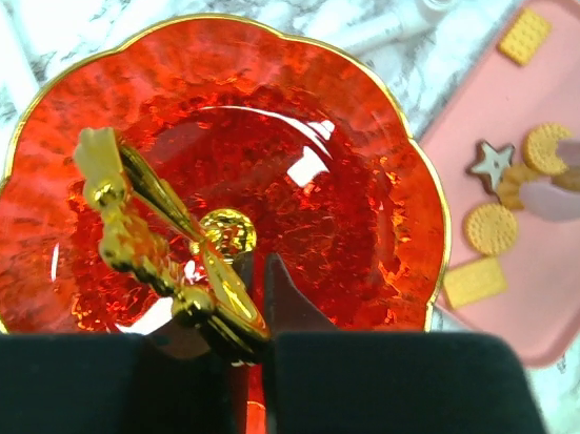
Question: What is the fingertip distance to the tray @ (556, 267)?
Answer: 35.8 cm

